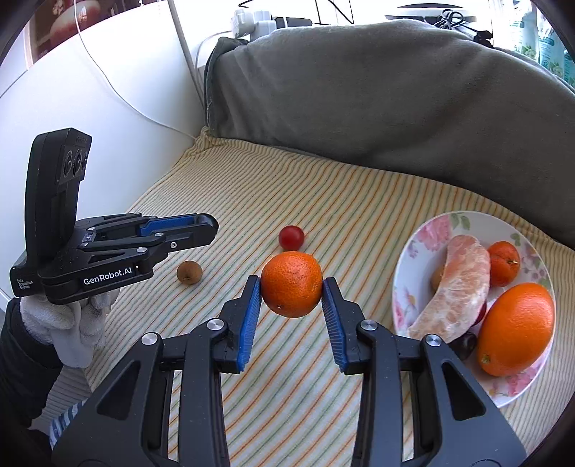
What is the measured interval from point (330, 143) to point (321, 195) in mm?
86

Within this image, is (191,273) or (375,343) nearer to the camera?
(375,343)

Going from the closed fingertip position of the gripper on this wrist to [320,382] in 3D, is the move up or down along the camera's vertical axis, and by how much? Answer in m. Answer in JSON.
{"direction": "down", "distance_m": 0.074}

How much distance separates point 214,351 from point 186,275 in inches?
6.26

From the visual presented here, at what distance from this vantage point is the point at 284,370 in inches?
5.47

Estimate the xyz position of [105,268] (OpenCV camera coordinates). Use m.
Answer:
(-0.101, 0.023, 0.089)

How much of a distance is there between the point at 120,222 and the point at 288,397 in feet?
0.648

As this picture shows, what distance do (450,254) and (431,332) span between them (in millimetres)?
76

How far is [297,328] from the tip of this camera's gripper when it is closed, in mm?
56

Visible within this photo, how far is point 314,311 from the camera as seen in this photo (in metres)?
0.171

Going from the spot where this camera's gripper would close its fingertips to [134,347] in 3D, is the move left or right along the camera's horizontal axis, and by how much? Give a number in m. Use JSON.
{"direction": "left", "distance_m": 0.057}

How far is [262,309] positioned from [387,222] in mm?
150

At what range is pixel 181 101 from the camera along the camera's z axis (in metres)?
0.369

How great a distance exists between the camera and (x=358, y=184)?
0.853ft

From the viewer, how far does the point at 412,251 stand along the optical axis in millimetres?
156

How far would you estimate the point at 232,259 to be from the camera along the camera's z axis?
22.6 cm

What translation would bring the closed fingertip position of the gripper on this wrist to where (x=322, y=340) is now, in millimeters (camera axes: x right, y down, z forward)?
(25, 50, 23)

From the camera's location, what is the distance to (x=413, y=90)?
167 mm

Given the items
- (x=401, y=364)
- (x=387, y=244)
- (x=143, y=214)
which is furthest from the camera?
(x=143, y=214)

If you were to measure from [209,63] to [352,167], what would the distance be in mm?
307

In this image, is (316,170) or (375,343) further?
(316,170)

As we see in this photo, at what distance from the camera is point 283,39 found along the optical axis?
19.9 centimetres

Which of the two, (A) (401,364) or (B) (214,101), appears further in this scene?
(B) (214,101)

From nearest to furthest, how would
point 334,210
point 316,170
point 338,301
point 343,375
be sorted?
point 338,301 < point 343,375 < point 334,210 < point 316,170

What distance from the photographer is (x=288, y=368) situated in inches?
5.52

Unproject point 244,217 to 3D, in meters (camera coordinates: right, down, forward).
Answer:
(-0.055, -0.012, 0.266)

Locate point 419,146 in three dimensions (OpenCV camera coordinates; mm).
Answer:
(154, -95, 215)
